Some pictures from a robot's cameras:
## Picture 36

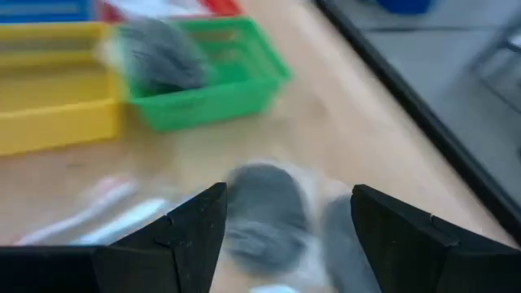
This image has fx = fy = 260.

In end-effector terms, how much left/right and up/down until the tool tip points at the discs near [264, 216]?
Left: 0.8 cm and down: 7.2 cm.
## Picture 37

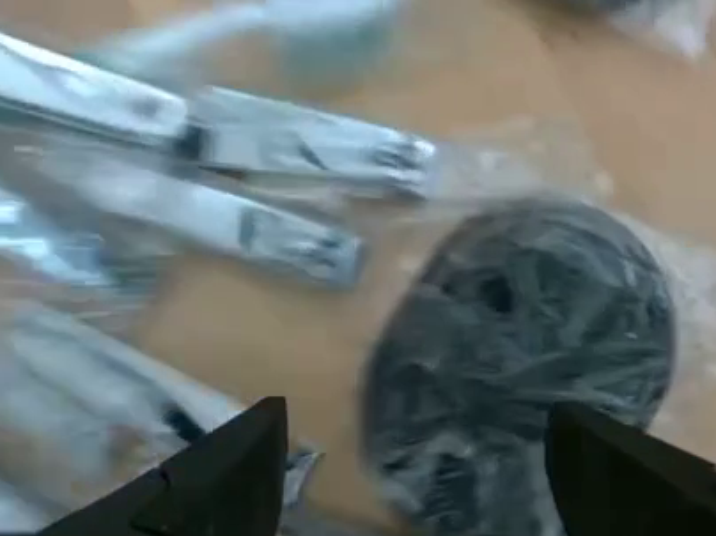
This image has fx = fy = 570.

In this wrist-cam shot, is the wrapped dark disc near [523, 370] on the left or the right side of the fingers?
Right.
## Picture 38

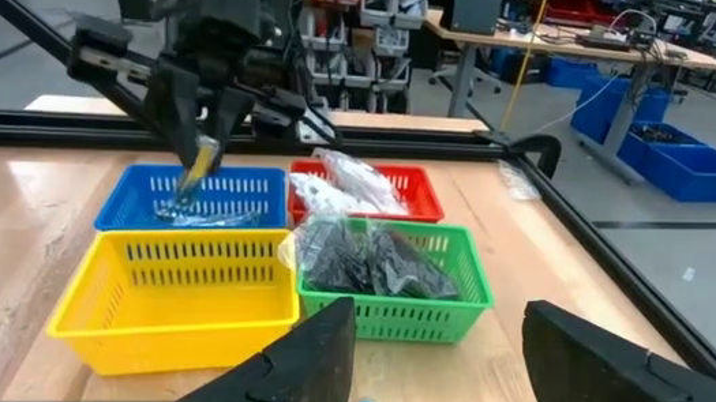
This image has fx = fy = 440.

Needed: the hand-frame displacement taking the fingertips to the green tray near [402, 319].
Left: 0.4 cm, down: 12.3 cm and forward: 20.4 cm.
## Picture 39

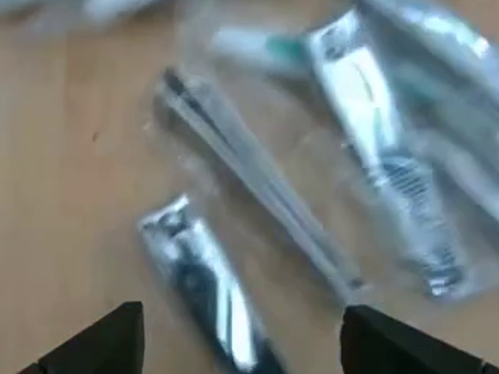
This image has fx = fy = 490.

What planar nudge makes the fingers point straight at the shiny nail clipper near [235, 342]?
Left: 0.0 cm and down: 0.9 cm.
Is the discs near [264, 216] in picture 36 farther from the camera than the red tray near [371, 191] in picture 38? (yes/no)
No.
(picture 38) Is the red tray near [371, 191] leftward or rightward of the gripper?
Left.
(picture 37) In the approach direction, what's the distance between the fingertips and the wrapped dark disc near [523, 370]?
3.2 cm.
